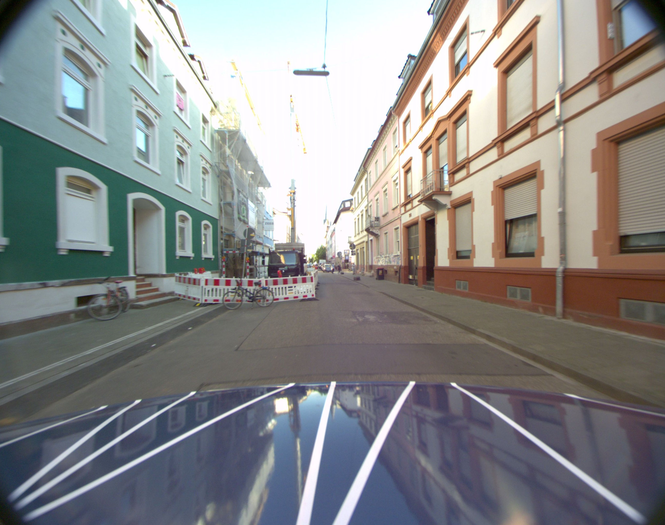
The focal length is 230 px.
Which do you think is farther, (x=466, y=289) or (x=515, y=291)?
(x=466, y=289)

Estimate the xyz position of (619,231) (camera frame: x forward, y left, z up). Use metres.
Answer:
(4.60, -5.63, 0.66)

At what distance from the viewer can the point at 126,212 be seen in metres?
7.58

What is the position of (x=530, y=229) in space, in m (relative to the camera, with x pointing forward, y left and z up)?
(6.89, -5.79, 1.04)

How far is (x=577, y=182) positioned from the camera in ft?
16.9

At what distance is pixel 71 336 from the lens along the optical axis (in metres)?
5.26

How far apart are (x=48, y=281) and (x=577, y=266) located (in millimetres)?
11962

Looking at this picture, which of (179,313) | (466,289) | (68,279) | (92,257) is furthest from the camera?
(466,289)

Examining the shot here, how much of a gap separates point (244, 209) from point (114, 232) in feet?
33.5

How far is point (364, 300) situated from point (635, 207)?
798cm

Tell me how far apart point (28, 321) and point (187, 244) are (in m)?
6.74

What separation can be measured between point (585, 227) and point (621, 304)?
5.46 ft

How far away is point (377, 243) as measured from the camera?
73.0ft

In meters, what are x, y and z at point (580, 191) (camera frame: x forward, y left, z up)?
(5.09, -5.39, 1.61)

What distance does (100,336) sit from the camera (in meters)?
5.36

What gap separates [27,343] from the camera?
476 centimetres

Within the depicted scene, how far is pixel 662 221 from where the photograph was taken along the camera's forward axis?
4.04 meters

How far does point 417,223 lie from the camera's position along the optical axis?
13.5 metres

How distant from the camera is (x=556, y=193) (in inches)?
220

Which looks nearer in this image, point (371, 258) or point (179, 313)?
point (179, 313)

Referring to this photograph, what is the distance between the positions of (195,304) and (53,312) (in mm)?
3493

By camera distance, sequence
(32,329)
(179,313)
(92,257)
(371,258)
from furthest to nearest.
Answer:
(371,258) → (179,313) → (92,257) → (32,329)

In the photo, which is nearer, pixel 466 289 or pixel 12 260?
pixel 12 260
